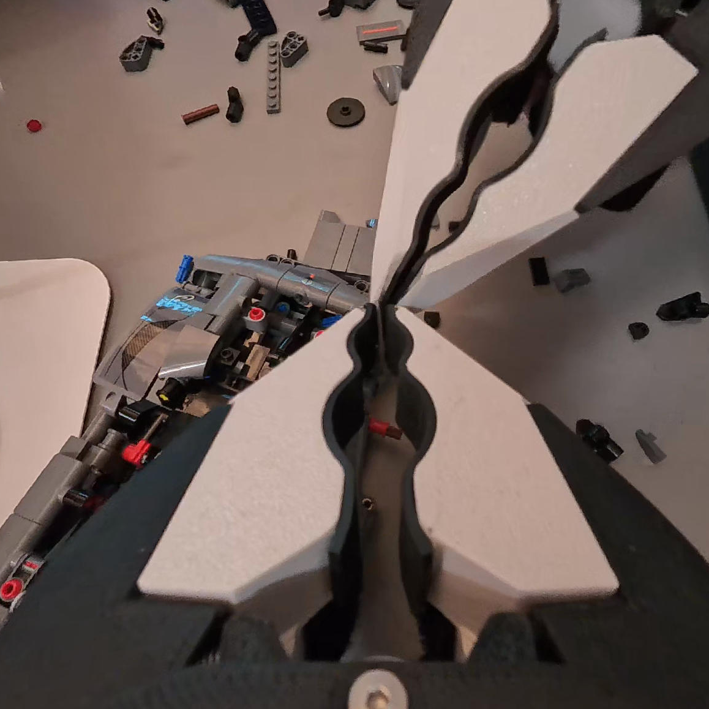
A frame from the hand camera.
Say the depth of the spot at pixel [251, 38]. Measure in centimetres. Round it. about 34 centimetres
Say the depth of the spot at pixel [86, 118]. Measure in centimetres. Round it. about 34 centimetres
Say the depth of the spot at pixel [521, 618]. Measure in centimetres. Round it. about 6 centimetres
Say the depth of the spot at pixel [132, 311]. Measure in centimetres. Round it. about 27 centimetres
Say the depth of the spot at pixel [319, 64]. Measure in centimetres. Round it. about 34 centimetres
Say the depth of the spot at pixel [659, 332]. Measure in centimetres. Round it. about 24 centimetres
